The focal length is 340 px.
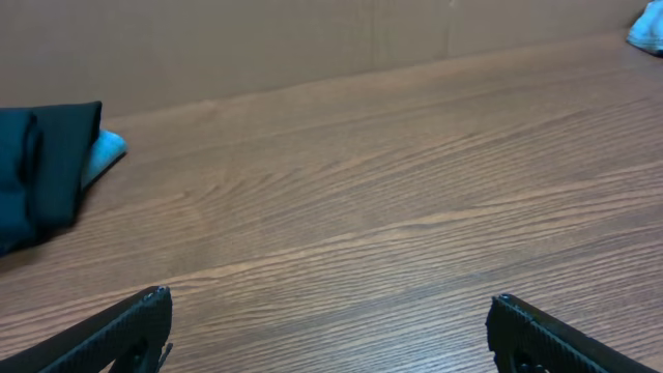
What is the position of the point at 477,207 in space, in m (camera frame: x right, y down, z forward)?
(0.143, 0.020, 0.332)

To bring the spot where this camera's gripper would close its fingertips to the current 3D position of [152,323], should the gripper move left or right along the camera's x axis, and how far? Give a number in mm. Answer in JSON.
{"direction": "left", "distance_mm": 46}

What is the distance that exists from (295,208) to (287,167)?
7.6 centimetres

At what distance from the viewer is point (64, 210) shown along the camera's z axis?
1.109 ft

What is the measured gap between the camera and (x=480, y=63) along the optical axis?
23.94 inches

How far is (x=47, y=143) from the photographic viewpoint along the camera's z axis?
0.36 metres

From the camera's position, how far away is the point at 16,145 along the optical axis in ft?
1.05

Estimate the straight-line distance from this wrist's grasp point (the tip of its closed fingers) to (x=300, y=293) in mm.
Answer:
188

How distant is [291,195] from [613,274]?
0.29m

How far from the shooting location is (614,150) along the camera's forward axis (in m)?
0.38

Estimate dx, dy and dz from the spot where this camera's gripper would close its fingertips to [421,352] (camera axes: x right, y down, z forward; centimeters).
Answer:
(6.2, 8.0, 13.5)

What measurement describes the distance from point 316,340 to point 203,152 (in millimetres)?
306

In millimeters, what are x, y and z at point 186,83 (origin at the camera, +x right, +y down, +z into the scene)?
(-243, -173, 558)

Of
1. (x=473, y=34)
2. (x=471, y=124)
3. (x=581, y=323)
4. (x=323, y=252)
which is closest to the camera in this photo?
(x=581, y=323)

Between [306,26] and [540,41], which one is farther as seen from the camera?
[540,41]

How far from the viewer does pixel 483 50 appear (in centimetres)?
65.1

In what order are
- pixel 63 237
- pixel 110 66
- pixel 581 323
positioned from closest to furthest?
pixel 581 323 → pixel 63 237 → pixel 110 66

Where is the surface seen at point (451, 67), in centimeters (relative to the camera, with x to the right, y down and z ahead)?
(21.3, -21.5, 60.2)

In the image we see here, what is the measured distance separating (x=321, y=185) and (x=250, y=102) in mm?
264

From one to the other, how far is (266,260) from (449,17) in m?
0.54

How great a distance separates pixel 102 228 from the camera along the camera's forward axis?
1.156 ft

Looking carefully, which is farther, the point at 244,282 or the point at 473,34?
the point at 473,34

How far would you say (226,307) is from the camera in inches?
10.62

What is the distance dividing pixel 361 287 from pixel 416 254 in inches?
2.34

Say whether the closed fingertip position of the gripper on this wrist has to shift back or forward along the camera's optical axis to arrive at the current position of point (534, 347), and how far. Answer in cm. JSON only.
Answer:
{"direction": "back", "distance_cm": 2.0}

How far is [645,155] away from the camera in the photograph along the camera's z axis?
372mm
